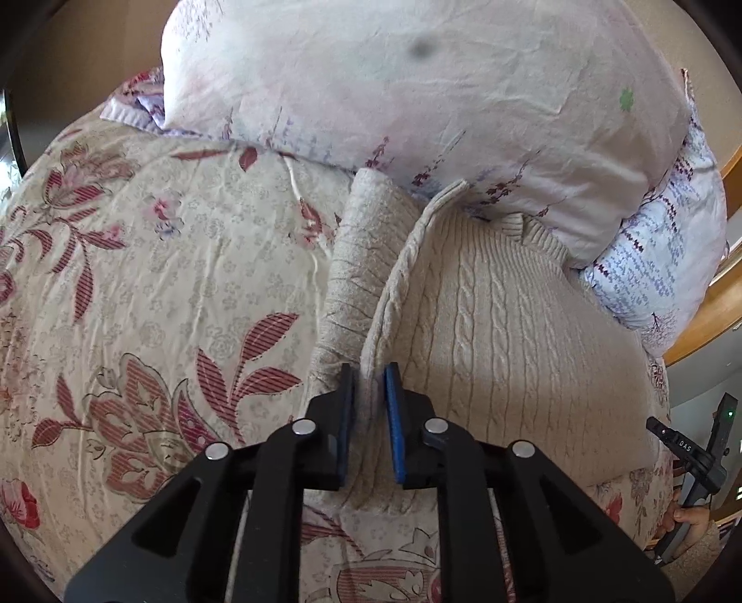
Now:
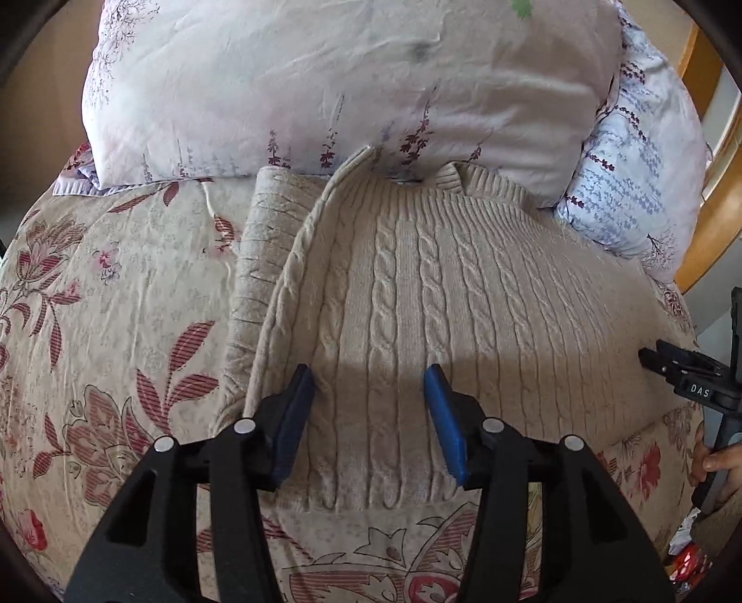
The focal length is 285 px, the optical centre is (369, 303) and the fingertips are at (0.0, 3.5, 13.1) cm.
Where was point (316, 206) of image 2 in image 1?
[417, 227]
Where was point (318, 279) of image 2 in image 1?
[416, 300]
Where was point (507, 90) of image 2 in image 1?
[589, 169]
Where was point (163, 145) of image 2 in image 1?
[260, 107]
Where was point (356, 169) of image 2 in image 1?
[452, 200]
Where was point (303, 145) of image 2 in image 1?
[408, 160]
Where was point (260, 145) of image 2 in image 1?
[367, 145]
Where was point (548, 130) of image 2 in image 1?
[603, 207]
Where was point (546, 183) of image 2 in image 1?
[585, 250]
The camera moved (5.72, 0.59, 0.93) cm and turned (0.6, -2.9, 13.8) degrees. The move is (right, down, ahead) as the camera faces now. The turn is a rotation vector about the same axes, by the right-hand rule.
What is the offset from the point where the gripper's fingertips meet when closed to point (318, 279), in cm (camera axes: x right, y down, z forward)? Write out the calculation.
In image 1: (416, 300)
Lens distortion: small
Without the rotation = (416, 300) rotated by (-0.6, 2.9, -13.8) degrees = (429, 290)
Disparity in x = 429 - 318 = 111 px
Pixels from centre = 429 - 369 = 60 px
Depth = (focal length * move right - pixels from centre * move ahead) / disparity = (285 * 5.72 - 60 * 0.93) / 111 = (1630.2 - 55.8) / 111 = 1574.4 / 111 = 14.2 cm
Right of the camera = (x - centre x) * depth / focal length = (318 - 369) * 14.2 / 285 = -2.5 cm
Down from the camera = (y - centre y) * depth / focal length = (279 - 303) * 14.2 / 285 = -1.2 cm
Offset = (right, down, depth) - fingertips = (-2.5, -1.2, 14.2) - (0.0, 3.5, 13.1) = (-2.5, -4.7, 1.1) cm
If I closed now, would that point be between the fingertips? no
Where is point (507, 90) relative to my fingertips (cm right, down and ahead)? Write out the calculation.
In image 1: (589, 169)
Lens distortion: too large to triangulate
Estimated depth ≈ 14.6 cm
Right of the camera ≈ 10.0 cm
Down from the camera ≈ -15.5 cm
Offset = (right, down, depth) - fingertips = (10.0, -15.5, 14.6) - (0.0, 3.5, 13.1) = (10.0, -19.0, 1.5) cm
If I closed now, would that point be between the fingertips? no
